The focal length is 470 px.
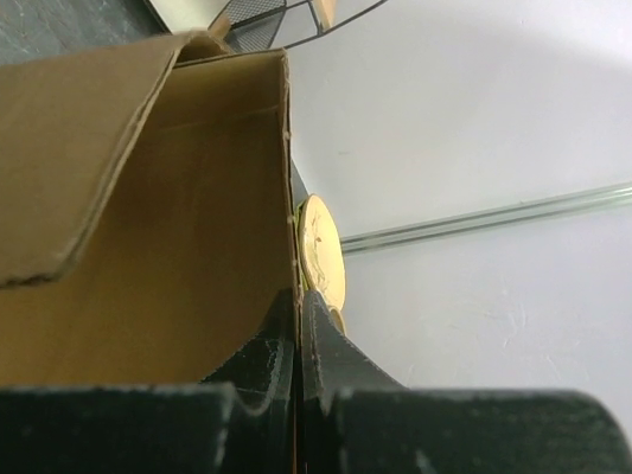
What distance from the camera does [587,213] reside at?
2.714 feet

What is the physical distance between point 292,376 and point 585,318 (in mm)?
745

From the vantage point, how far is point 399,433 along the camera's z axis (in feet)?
0.104

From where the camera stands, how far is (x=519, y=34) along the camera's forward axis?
2.189ft

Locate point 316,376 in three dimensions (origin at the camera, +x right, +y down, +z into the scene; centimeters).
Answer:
(0.0, 2.4, 8.0)

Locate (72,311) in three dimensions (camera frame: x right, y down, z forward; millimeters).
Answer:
(-83, 25, 156)

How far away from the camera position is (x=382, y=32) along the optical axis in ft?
2.243

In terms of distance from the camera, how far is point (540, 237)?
830 millimetres

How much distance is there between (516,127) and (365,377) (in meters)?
0.786

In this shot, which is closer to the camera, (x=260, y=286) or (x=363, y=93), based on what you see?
(x=260, y=286)

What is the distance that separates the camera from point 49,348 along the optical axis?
15.4 centimetres

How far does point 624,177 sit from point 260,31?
666 mm

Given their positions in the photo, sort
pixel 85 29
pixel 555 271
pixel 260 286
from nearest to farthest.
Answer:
pixel 260 286 → pixel 85 29 → pixel 555 271

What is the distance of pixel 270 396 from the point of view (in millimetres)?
70

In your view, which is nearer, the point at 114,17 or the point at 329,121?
the point at 114,17

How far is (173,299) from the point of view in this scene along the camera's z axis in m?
0.158

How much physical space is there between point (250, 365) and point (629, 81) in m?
0.818

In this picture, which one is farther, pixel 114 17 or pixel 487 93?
pixel 487 93

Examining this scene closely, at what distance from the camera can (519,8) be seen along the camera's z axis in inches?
25.35

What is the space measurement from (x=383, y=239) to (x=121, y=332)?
2.682 ft

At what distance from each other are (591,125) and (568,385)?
0.412 m

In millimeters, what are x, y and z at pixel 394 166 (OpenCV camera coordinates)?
(141, -128, 846)

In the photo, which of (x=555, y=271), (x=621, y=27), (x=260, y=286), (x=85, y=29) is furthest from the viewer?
(x=555, y=271)
